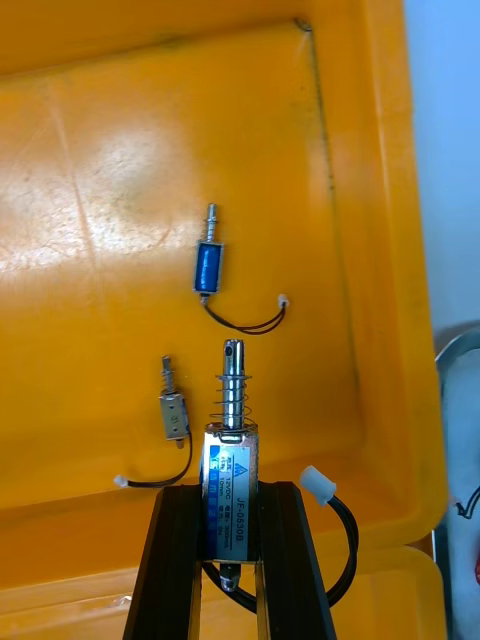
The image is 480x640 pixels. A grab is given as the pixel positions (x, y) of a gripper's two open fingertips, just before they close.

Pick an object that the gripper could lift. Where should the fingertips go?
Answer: [[179, 245], [240, 249]]

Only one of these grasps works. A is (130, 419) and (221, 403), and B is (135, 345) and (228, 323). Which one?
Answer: A

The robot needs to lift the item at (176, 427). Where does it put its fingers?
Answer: [[145, 399], [201, 391]]

